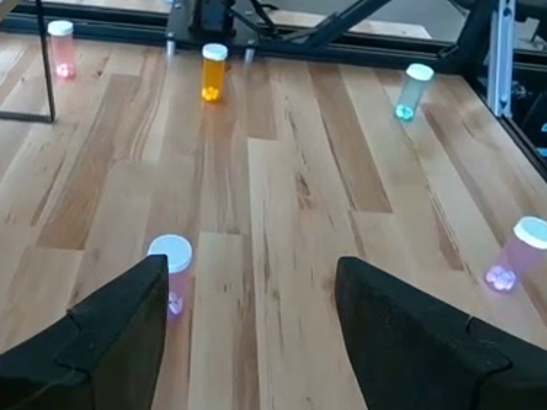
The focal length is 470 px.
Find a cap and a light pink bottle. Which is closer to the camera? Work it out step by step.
Cap: pixel (168, 243), depth ≈ 29.8 cm
Light pink bottle: pixel (533, 239), depth ≈ 33.6 cm
Comparison: 29.8 < 33.6
Closer to the camera: cap
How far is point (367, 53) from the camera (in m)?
0.652
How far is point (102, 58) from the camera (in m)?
0.605
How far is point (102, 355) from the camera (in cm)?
6.1
